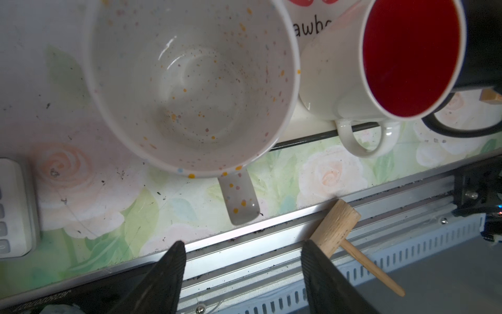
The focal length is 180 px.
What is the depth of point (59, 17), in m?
0.140
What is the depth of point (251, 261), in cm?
20.9
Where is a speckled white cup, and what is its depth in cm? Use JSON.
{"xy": [190, 81], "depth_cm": 16.0}
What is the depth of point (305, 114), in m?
0.189
